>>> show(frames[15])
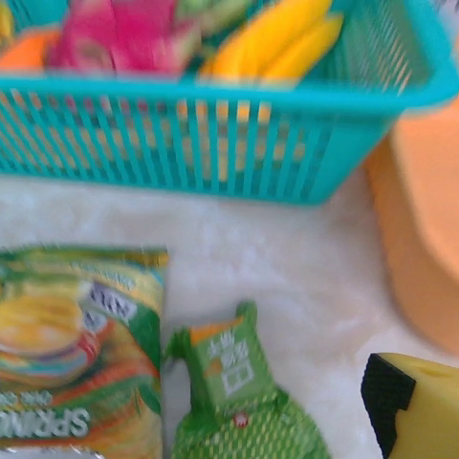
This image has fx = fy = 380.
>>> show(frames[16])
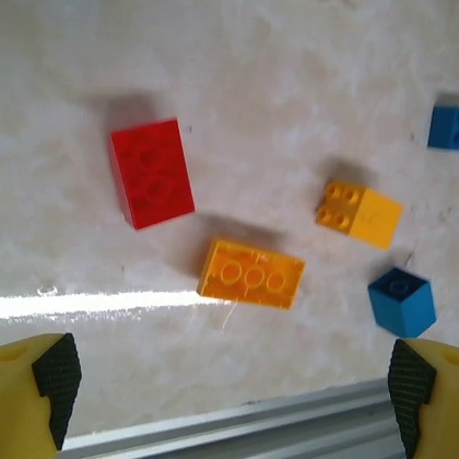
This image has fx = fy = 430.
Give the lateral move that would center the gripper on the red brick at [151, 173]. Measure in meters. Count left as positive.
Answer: 0.039
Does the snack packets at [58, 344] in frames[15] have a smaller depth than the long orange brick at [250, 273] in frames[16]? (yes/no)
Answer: Yes.
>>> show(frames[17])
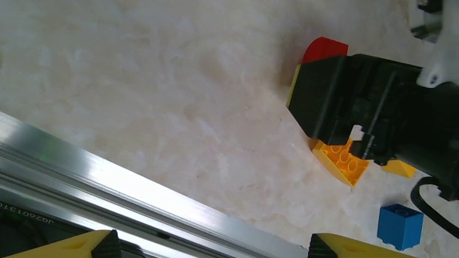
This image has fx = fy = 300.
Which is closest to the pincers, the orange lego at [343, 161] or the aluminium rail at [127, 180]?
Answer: aluminium rail
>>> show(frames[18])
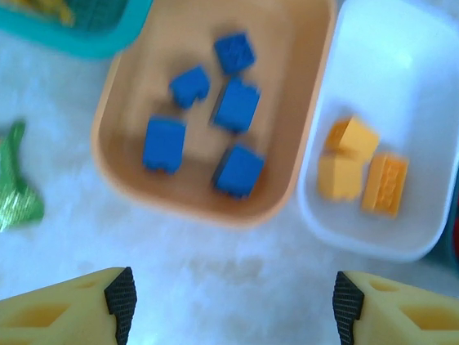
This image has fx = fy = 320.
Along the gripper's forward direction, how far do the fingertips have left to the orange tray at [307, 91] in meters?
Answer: 0.216
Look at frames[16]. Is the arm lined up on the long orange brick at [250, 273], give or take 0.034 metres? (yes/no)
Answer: No.
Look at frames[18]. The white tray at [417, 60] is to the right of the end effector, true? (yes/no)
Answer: Yes.
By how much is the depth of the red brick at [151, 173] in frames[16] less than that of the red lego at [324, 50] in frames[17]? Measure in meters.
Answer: 0.043
